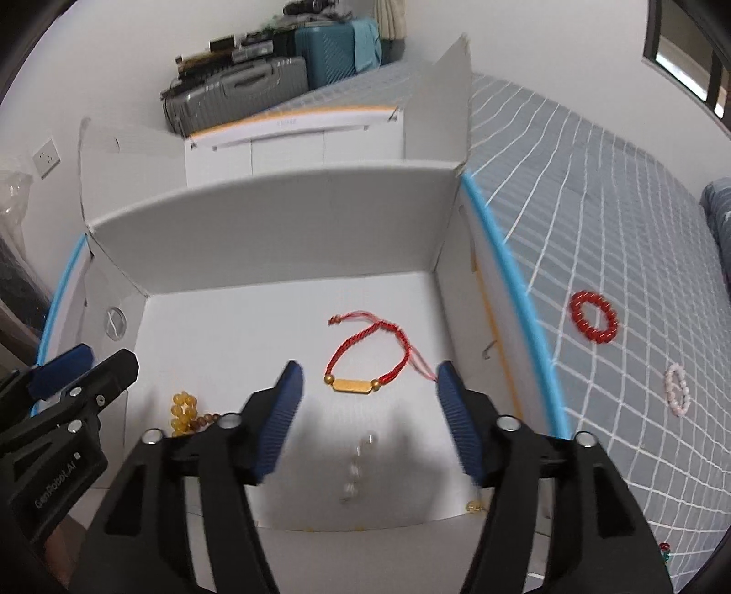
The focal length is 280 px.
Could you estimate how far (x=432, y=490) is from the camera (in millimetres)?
170

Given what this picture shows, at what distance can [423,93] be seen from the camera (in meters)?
0.25

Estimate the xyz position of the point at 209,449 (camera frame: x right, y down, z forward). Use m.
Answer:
(-0.046, 0.042, 0.060)

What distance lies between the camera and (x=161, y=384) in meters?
0.20

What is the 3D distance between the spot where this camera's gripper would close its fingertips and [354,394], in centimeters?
9.0

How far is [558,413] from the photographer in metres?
0.09

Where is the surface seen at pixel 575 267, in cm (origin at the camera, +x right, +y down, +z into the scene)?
(26.9, -4.1, 30.4)

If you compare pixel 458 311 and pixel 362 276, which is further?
pixel 362 276

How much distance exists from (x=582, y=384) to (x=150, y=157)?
55.9 cm

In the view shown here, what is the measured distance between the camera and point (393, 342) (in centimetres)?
23.3

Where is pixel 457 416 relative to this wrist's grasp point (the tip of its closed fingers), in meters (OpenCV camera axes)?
(0.028, 0.005, -0.040)

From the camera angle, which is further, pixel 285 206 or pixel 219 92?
pixel 219 92

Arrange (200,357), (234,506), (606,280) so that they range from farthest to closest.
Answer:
(606,280) → (200,357) → (234,506)

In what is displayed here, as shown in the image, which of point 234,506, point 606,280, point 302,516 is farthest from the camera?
point 606,280

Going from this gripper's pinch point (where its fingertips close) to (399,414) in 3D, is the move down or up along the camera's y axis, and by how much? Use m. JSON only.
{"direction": "down", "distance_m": 0.052}

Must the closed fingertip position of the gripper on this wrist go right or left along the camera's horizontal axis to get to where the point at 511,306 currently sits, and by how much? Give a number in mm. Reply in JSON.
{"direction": "right", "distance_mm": 68}

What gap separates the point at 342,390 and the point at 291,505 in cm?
10.2

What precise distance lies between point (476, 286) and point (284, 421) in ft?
0.45

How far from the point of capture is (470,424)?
0.08 m

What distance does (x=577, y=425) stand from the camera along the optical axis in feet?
0.61

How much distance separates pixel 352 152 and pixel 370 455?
373 mm

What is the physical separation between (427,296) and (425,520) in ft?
0.63

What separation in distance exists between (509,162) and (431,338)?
44.4 cm

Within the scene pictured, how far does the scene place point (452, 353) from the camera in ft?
0.75

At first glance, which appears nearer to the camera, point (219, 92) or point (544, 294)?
point (544, 294)

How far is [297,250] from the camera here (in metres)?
0.23

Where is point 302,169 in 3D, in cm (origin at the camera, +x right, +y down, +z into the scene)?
(-4.6, -8.4, 16.7)
